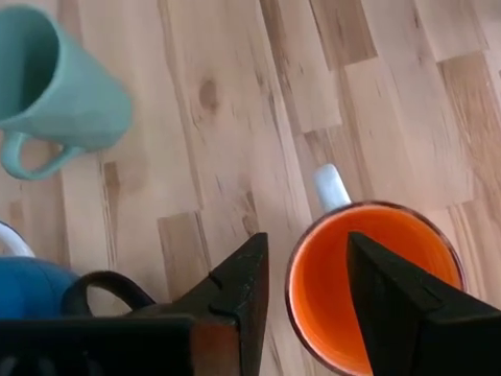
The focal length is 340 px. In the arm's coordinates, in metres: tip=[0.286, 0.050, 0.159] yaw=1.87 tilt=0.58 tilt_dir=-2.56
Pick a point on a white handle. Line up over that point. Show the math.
White handle: pixel (333, 196)
Going straight down, the gripper lands at: (324, 251)
Error right in the image ≈ 0.005 m
Error up in the image ≈ 0.030 m
Image right, in the arm's axes = (cos(yaw), sin(yaw)) = (cos(1.87), sin(1.87)) = (-0.295, 0.956)
Image up, in the arm's axes = (-sin(yaw), cos(yaw)) = (-0.956, -0.295)
Move = error right * image right + error up * image up = 0.005 * (-0.295, 0.956) + 0.030 * (-0.956, -0.295) = (-0.030, -0.004) m
Target = tip + move = (0.286, 0.050) + (-0.030, -0.004) = (0.256, 0.046) m
Distance to move = sqrt((-0.030)^2 + (-0.004)^2) = 0.030 m
Lined up already (within 0.02 m)? 0.030 >= 0.02, so no
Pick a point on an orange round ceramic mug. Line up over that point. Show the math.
Orange round ceramic mug: pixel (319, 307)
Going straight down, the gripper lands at: (324, 251)
Error right in the image ≈ -0.004 m
Error up in the image ≈ -0.029 m
Image right, in the arm's axes = (cos(yaw), sin(yaw)) = (cos(1.87), sin(1.87)) = (-0.295, 0.956)
Image up, in the arm's axes = (-sin(yaw), cos(yaw)) = (-0.956, -0.295)
Move = error right * image right + error up * image up = -0.004 * (-0.295, 0.956) + (-0.029) * (-0.956, -0.295) = (0.029, 0.005) m
Target = tip + move = (0.286, 0.050) + (0.029, 0.005) = (0.315, 0.055) m
Distance to move = sqrt(0.029^2 + 0.005^2) = 0.029 m
Lined up already (within 0.02 m)? 0.029 >= 0.02, so no
